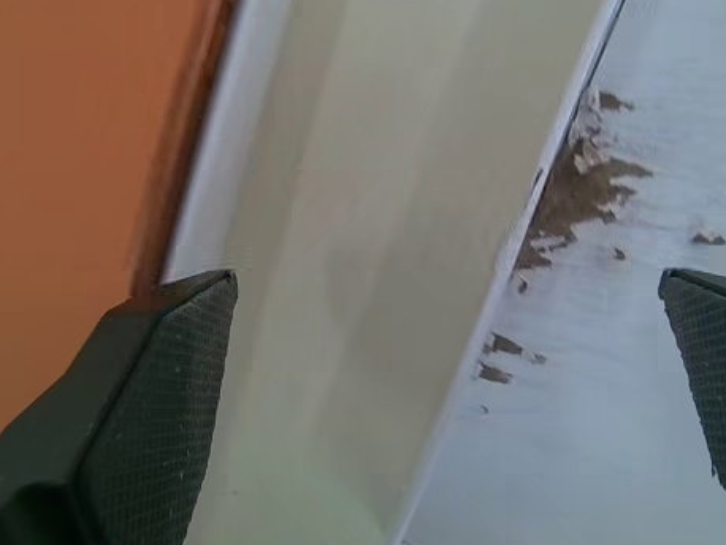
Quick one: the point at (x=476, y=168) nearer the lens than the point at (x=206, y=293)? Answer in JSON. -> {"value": false}
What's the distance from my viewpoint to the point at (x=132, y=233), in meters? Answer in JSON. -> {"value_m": 0.116}
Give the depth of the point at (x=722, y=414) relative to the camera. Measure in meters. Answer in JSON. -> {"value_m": 0.085}
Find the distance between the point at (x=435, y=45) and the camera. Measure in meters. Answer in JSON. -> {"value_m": 0.131}
